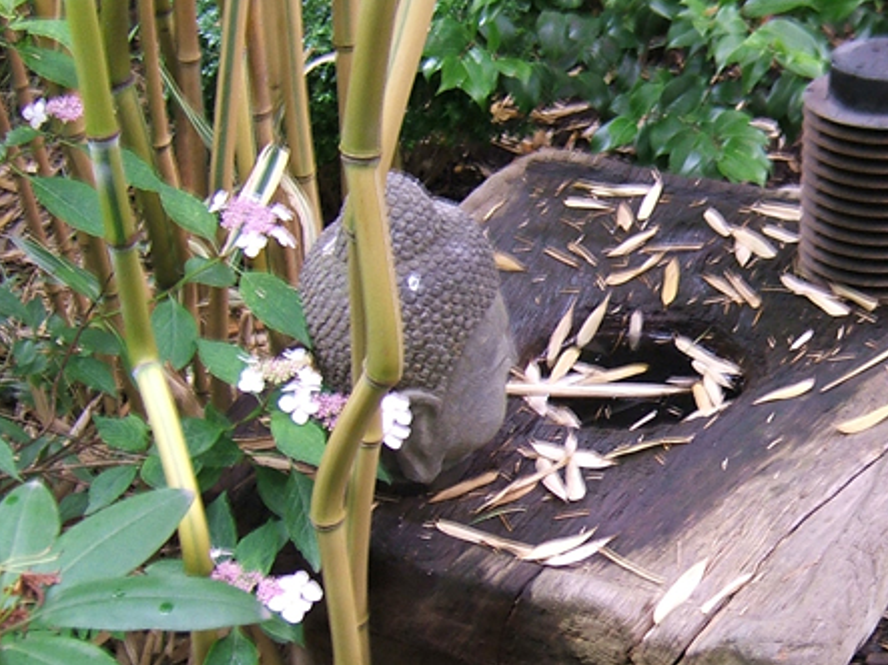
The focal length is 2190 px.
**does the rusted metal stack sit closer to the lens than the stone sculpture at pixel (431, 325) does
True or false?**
false

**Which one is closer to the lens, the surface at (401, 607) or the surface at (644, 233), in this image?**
surface at (401, 607)

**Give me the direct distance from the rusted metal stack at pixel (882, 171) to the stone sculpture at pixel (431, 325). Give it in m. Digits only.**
0.46

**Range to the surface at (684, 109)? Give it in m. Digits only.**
2.22

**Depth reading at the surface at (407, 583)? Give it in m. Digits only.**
1.56

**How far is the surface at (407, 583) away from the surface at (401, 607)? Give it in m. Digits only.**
0.02

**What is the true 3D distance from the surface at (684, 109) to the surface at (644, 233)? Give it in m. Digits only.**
0.32

